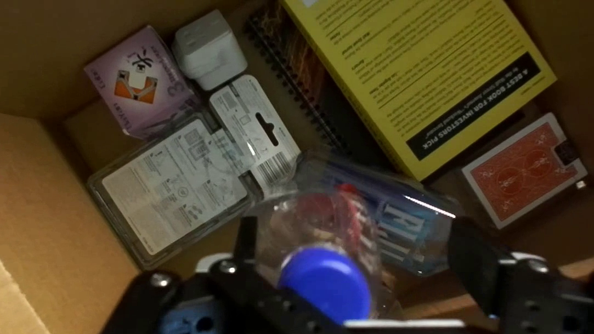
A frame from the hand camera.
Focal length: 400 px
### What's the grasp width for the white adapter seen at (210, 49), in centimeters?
About 5.0 centimeters.

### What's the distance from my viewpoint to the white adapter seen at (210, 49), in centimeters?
I'd estimate 31.3 centimeters.

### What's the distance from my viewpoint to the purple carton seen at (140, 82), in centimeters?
Roughly 31.0 centimeters.

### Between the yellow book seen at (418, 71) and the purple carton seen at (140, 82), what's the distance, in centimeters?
Straight line: 22.2 centimeters.

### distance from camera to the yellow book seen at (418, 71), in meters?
Approximately 0.329 meters.

